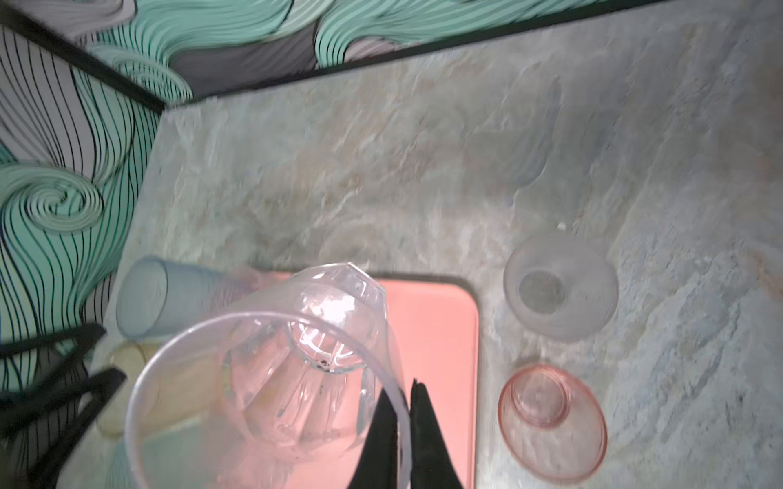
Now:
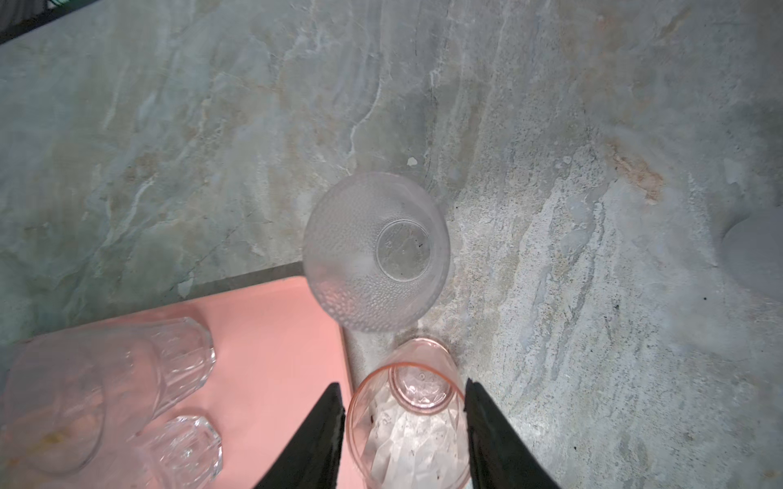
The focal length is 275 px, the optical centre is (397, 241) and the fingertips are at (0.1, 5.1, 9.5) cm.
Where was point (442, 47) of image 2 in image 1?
[605, 148]
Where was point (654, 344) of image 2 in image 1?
[777, 446]
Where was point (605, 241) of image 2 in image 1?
[736, 337]
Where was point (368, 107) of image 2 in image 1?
[533, 178]
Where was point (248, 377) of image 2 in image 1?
[396, 350]
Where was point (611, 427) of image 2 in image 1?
out of view
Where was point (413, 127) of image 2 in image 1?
[568, 201]
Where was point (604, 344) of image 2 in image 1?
[722, 428]
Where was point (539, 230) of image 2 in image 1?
[670, 310]
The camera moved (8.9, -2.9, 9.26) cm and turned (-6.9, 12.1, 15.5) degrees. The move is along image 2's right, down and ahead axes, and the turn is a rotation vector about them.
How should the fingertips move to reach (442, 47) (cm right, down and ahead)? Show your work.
Match in image 1: (605, 148)
Lens distortion: small
With the camera's turn undone = (605, 148) rotated by (6.9, -12.1, -15.5) degrees = (501, 80)
Shift in x = 501 − 442 = 59 px
Pixels from centre = 501 − 397 = 104 px
Depth = (focal length × move right − pixels from centre × move ahead) / shift = (275 × 8.9 − 104 × 9.26) / 59 = (2447.5 − 963.04) / 59 = 1484.46 / 59 = 25.2 cm
Right of the camera ≈ 4.0 cm
Down from the camera ≈ -16.6 cm
From the fingertips = (right, down, depth) − fingertips = (4.0, -16.6, 25.2) − (0.1, 5.1, 9.5) = (3.9, -21.7, 15.7) cm
Between the fingers? no
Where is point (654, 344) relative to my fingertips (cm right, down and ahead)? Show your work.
Match in image 1: (777, 446)
Lens distortion: small, but non-square pixels can throw off triangulation
Estimated depth ≈ 20.9 cm
Right of the camera ≈ 19.5 cm
Down from the camera ≈ 7.3 cm
From the fingertips = (right, down, depth) − fingertips = (19.5, 7.3, 20.9) − (0.1, 5.1, 9.5) = (19.4, 2.2, 11.4) cm
Between the fingers? no
